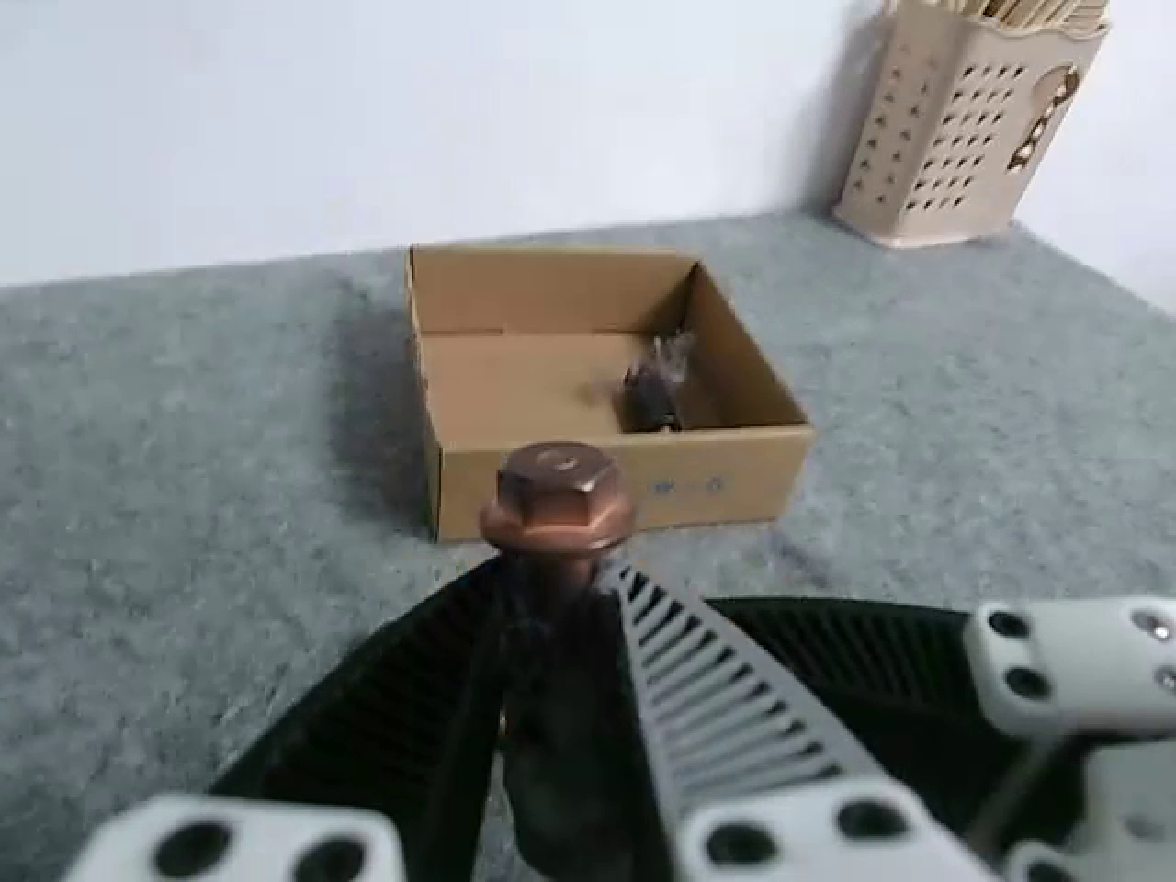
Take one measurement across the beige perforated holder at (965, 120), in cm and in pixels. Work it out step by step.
Real size ≈ 13.3 cm
Opposite edges: (877, 86), (1052, 140)
Apparent size = √((1052 − 877)² + (140 − 86)²) = 183 px
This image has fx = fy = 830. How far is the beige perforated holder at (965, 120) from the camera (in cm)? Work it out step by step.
Distance = focal length × real size ÷ apparent size = 830 × 13.3 ÷ 183 = 60.3 cm
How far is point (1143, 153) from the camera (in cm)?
77.8
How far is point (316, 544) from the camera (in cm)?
31.7
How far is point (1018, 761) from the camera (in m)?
0.127
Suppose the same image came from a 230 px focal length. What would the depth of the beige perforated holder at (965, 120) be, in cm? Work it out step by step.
Distance = focal length × real size ÷ apparent size = 230 × 13.3 ÷ 183 = 16.7 cm
